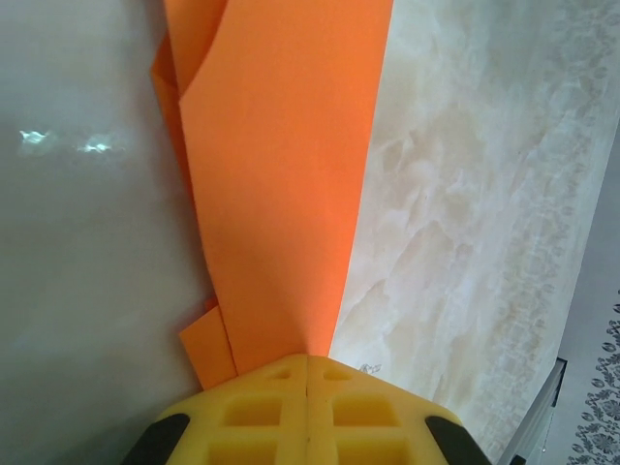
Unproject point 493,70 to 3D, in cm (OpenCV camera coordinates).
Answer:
(7.0, -6.1, 13.9)

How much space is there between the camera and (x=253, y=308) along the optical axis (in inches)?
2.95

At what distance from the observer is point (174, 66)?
55 millimetres

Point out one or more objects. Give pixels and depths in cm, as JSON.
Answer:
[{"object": "paper", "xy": [281, 174], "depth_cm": 7.0}]

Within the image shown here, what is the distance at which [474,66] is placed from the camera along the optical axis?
0.127m

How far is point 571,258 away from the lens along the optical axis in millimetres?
375

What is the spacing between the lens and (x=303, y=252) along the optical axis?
0.078m

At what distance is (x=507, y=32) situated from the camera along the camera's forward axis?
0.461 ft

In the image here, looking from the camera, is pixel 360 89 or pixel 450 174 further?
pixel 450 174

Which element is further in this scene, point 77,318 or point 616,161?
point 616,161

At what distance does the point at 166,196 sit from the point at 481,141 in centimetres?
12.9

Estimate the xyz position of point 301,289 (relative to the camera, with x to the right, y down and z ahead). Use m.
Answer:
(0.000, 0.011, 0.081)

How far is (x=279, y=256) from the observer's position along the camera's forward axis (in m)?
0.075

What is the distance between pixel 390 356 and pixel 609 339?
0.566 metres

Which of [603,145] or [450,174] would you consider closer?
[450,174]

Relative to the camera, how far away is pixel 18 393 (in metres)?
0.052

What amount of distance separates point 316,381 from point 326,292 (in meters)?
0.019

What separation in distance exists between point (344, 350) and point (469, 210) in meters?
0.082
